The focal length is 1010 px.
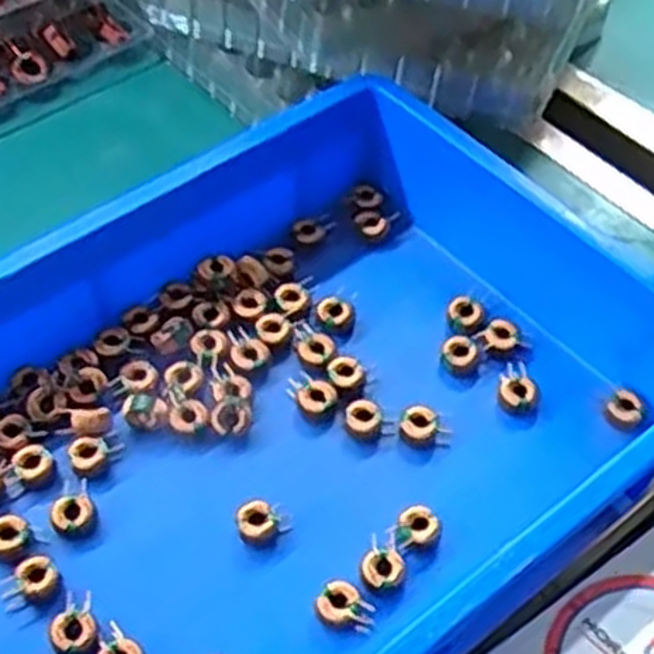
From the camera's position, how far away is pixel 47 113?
2.305ft

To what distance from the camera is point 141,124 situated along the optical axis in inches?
28.07

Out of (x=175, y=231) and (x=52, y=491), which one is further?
(x=175, y=231)

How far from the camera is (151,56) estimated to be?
74.0 cm

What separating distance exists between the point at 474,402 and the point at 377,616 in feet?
0.475

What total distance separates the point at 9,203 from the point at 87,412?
0.738ft

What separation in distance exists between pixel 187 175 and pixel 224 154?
2.6cm

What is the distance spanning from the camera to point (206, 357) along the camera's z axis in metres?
0.557

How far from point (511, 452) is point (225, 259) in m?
0.194

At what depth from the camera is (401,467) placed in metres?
0.533

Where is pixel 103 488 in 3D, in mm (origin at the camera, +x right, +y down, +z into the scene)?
(-114, 83, 508)

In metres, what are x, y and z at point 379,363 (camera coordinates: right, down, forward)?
(0.029, 0.021, 0.571)

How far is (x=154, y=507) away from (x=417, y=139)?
0.277 m

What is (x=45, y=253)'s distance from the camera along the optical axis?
0.520m

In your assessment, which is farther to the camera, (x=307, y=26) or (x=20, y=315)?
(x=307, y=26)

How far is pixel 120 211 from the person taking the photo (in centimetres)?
53.6

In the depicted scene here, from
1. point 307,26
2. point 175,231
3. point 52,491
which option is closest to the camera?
point 52,491

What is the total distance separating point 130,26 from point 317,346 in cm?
31.8

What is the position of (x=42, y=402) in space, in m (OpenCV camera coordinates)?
(-0.150, 0.040, 0.527)

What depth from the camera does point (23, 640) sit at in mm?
457

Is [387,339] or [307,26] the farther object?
[307,26]

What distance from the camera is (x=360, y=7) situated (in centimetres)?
65.6

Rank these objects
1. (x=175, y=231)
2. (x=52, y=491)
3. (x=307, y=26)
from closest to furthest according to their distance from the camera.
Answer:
(x=52, y=491) < (x=175, y=231) < (x=307, y=26)
